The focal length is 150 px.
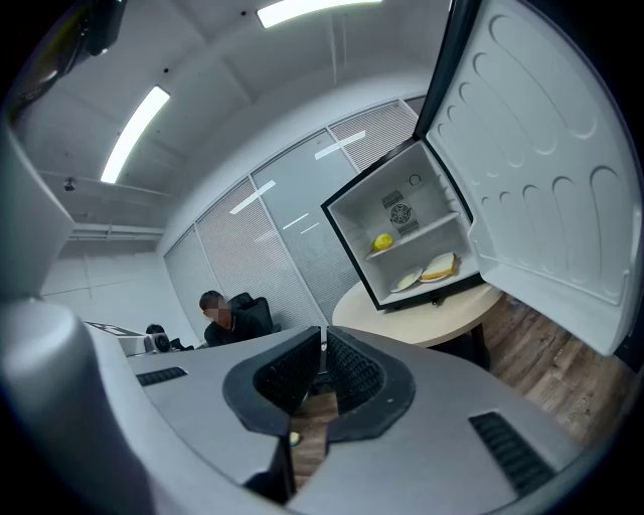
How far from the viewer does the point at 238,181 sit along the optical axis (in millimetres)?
1701

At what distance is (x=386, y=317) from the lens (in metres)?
0.51

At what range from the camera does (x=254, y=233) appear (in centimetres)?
171.3

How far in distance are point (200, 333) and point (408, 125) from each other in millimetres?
4279

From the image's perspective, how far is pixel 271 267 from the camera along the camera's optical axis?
1.70m

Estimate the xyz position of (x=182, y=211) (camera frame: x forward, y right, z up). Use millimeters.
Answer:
(1918, -2272, 687)

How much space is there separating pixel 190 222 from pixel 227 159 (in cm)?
111.1

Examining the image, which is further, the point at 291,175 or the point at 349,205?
the point at 291,175

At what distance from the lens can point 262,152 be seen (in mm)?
1650

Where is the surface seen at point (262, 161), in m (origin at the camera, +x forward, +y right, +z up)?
(1.645, -0.739, 1.147)

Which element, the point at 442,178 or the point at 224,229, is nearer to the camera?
the point at 442,178

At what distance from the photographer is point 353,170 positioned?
1.50 m

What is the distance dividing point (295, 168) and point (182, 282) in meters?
2.52

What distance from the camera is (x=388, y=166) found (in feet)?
1.32

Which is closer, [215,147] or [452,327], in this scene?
[452,327]

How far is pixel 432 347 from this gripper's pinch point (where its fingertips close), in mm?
405

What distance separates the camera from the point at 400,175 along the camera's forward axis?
51.9 centimetres

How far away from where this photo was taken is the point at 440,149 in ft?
0.82

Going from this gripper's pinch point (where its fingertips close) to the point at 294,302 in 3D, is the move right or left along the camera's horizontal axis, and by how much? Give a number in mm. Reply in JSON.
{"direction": "left", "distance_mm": 306}

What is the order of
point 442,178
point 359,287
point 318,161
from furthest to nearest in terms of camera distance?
point 318,161 → point 359,287 → point 442,178

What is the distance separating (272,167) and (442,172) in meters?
1.82

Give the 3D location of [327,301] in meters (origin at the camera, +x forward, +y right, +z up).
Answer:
(1.624, 0.064, -0.525)

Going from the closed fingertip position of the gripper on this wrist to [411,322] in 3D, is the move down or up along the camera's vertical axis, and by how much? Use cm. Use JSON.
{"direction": "down", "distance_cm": 16.1}

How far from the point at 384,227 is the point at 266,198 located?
4.910 ft

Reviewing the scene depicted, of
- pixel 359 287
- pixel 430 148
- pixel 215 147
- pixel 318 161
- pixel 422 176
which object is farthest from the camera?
pixel 215 147

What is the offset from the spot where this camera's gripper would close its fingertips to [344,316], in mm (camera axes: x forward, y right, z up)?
(601, 119, -255)

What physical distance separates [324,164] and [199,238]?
2004mm
